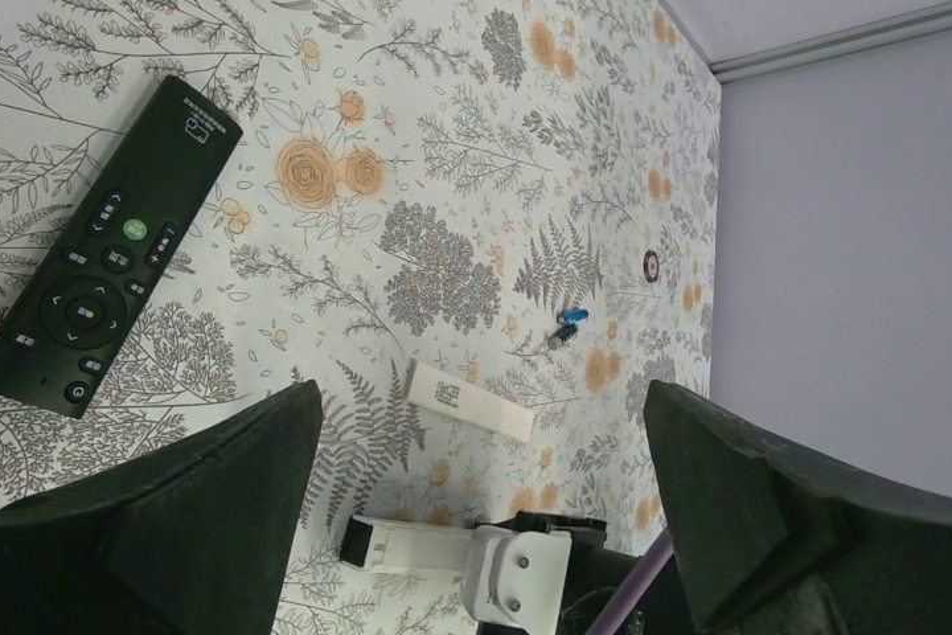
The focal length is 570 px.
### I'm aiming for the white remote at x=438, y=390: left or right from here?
Left.

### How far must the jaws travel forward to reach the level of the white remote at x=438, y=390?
13.8 cm.

